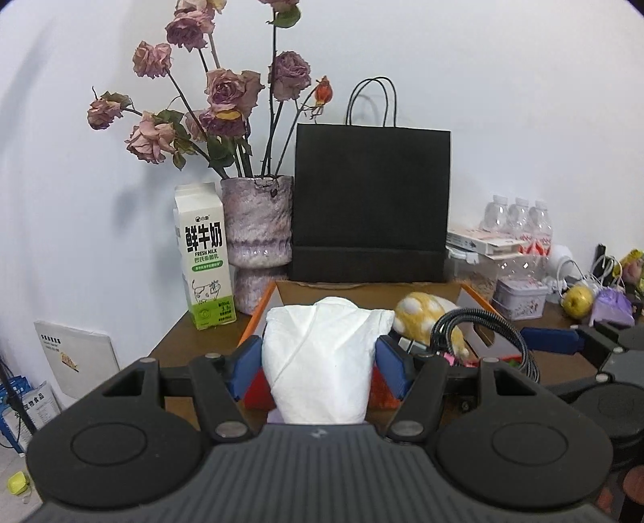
The black paper bag at [370, 201] appears at a camera distance of 46.0 centimetres.
The actual distance between the open cardboard box at [278, 298] and the milk carton at [203, 258] is close to 13.4 centimetres.
Looking at the white folded cloth at [322, 358] and the milk carton at [203, 258], the camera sits closer to the white folded cloth.
The camera sees the open cardboard box at [278, 298] at a depth of 47.4 centimetres.
